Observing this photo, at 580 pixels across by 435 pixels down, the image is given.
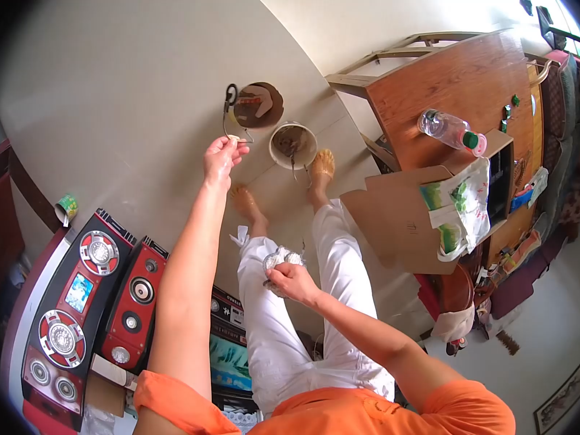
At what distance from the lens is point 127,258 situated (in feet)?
2.63

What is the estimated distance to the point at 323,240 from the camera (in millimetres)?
636

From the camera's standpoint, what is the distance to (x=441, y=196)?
459 mm

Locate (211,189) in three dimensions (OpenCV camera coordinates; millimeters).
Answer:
(-130, -46, 352)

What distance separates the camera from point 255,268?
60.5cm

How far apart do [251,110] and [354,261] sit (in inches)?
21.39

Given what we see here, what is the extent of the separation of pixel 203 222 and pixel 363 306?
425mm

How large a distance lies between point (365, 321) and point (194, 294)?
0.956 ft

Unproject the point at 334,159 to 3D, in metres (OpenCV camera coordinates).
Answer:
(0.170, -0.222, 0.820)

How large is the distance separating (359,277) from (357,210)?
8.50 inches

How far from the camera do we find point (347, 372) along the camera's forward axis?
0.40 metres

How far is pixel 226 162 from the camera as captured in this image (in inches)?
14.86

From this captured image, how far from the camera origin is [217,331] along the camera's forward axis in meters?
1.00

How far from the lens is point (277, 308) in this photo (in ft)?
1.81

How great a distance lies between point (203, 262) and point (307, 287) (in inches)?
7.97

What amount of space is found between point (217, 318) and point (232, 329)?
0.10 metres

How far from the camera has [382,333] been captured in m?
0.33

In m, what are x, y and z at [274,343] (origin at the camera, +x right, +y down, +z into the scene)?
(-0.040, 0.304, 0.478)
